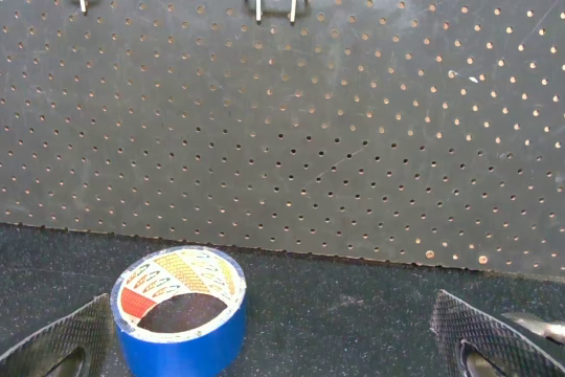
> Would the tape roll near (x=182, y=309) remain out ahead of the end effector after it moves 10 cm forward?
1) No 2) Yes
2) Yes
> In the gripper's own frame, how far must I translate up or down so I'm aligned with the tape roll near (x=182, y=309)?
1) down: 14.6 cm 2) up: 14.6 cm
1) down: 14.6 cm
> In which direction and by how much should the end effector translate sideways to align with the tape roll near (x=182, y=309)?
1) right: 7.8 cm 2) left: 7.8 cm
2) left: 7.8 cm
